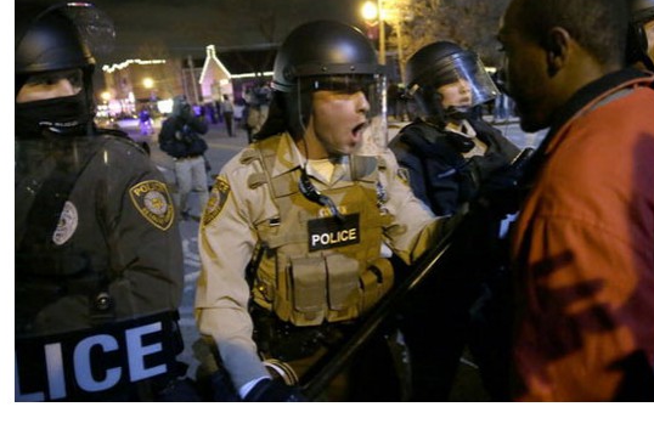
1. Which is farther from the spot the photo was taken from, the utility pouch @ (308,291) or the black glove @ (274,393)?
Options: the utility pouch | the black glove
the utility pouch
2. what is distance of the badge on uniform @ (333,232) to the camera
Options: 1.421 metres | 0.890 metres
1.421 metres
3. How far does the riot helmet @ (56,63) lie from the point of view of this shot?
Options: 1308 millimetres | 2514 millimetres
1308 millimetres
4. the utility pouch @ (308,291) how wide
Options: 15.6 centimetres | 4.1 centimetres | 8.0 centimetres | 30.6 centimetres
8.0 centimetres
